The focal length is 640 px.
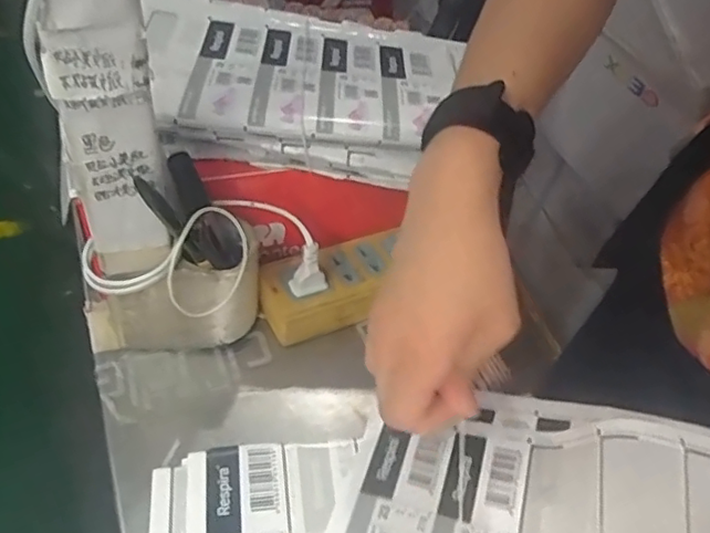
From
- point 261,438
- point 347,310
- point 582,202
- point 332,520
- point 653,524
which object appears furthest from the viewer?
point 582,202

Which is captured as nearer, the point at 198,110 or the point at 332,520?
the point at 332,520

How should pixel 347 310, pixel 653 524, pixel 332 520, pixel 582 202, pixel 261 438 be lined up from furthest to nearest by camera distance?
pixel 582 202 → pixel 347 310 → pixel 261 438 → pixel 332 520 → pixel 653 524

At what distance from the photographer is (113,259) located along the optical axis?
37.0cm

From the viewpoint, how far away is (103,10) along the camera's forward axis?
0.268 m

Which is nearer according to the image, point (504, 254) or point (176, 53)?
point (504, 254)

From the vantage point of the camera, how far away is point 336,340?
18.03 inches

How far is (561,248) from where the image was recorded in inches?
35.70

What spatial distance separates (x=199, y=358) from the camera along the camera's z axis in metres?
0.432

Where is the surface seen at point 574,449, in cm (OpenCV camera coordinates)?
(12.1, 10.1, 35.1)

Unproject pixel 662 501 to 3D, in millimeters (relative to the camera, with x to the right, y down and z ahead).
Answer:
(152, 116, 314)

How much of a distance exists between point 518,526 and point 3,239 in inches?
17.35

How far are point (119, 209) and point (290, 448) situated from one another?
16.7 centimetres

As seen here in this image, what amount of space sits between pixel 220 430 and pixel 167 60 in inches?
9.90

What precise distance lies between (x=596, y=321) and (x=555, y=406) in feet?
0.474

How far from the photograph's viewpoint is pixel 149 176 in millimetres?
336

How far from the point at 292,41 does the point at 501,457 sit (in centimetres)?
32.7

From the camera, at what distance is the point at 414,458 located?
0.365 metres

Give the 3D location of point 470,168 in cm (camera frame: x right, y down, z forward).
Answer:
(5.8, -4.9, 32.1)

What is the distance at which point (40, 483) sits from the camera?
19.14 inches

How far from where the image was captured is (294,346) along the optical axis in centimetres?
44.5

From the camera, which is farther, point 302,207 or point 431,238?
point 302,207

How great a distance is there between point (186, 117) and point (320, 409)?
0.204 m
